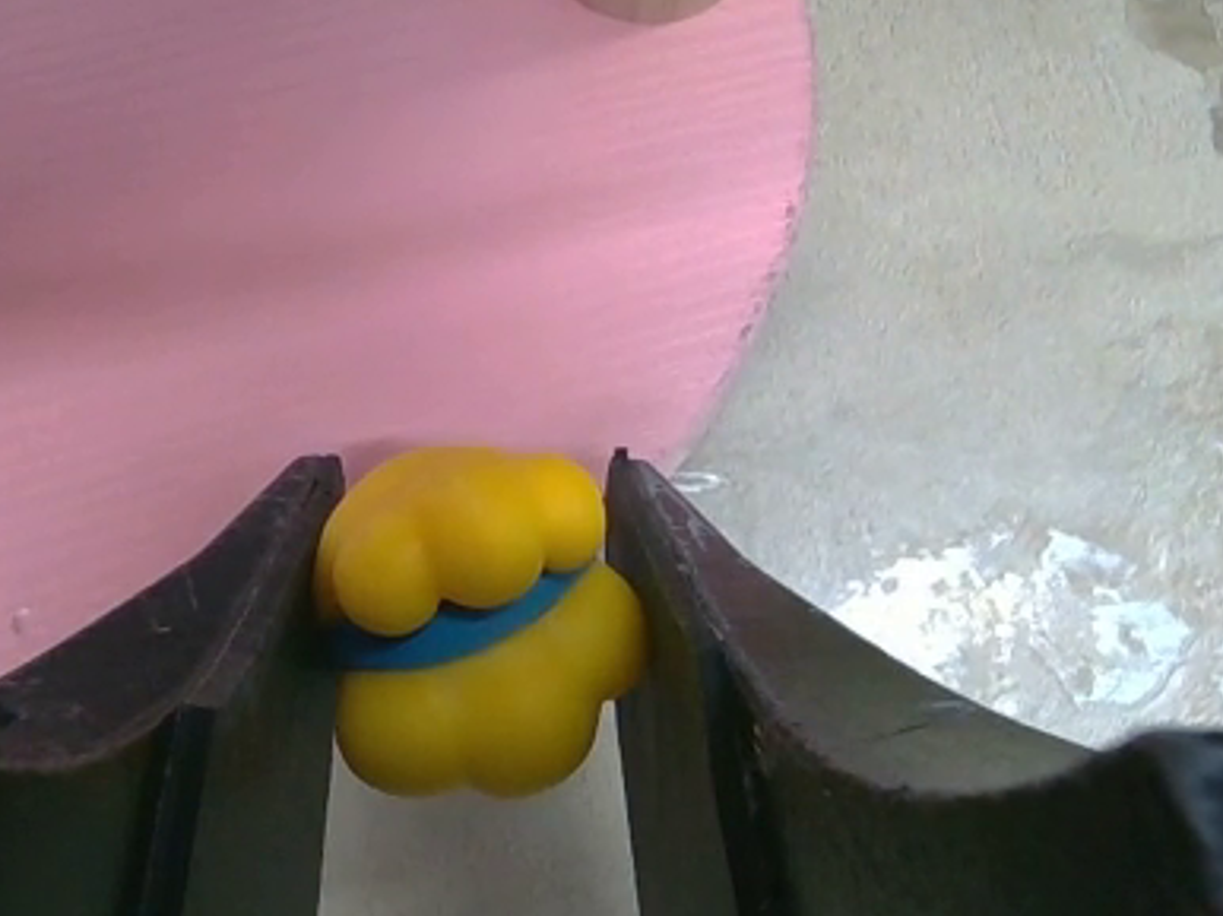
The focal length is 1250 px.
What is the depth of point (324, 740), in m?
0.122
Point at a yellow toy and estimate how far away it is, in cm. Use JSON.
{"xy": [486, 635], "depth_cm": 10.7}
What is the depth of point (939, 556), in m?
0.178
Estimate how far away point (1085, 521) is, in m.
0.179
